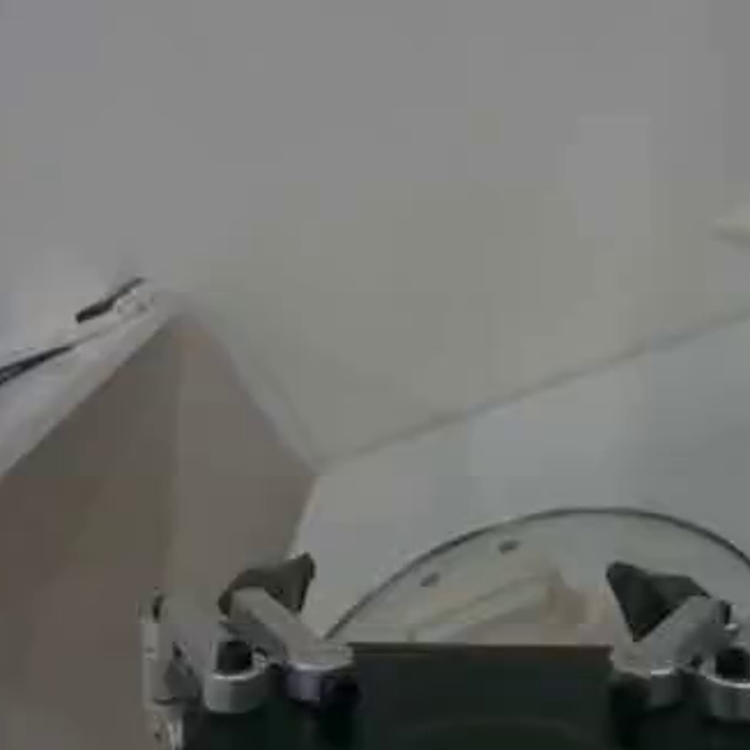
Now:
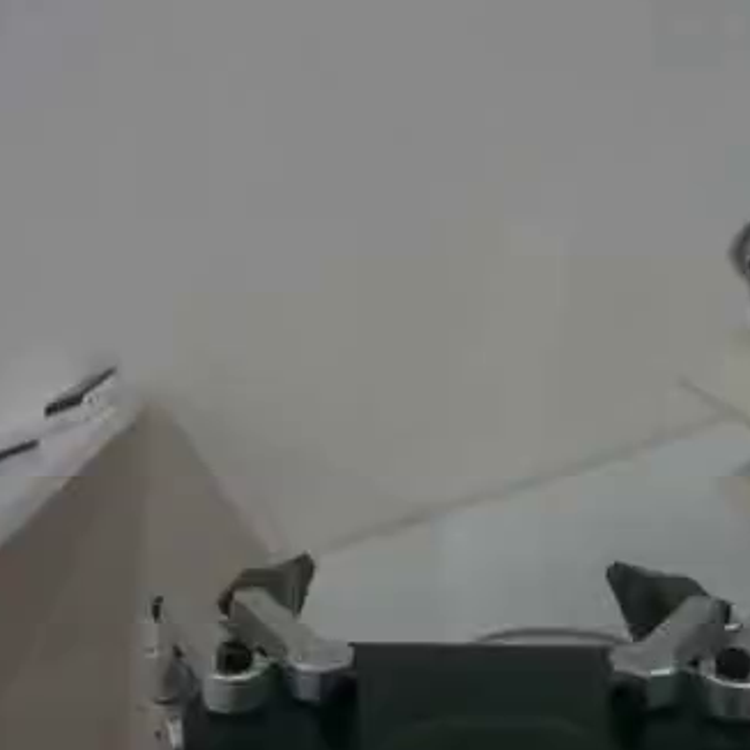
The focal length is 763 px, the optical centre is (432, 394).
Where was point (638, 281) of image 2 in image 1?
[663, 175]
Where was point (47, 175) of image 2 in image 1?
[66, 81]
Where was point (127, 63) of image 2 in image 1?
out of view
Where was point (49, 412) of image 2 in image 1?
[80, 319]
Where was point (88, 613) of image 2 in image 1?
[126, 521]
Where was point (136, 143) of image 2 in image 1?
[155, 44]
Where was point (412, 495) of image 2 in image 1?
[439, 398]
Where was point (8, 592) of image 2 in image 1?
[47, 502]
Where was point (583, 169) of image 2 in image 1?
[608, 58]
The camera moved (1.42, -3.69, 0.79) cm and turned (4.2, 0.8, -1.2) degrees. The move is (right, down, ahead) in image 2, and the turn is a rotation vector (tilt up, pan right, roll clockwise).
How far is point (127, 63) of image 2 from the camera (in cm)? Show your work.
In image 1: out of view, so can't triangulate
Depth by eye ≈ 59.2 cm
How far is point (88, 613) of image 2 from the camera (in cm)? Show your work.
In image 1: (126, 521)
Lens distortion: small
With the camera's turn undone = (126, 521) rotated by (-4.2, -0.8, 1.2) degrees = (106, 573)
Disparity in y = 573 - 613 = -40 px
Pixels from centre = 573 - 394 = 179 px
Depth = (focal length · move down - pixels from centre · move ahead) / disparity = (763 · (-3.69) - 179 · 0.79) / (-40) = (-2815.47 - 141.41) / (-40) = -2956.88 / (-40) = 73.9 cm
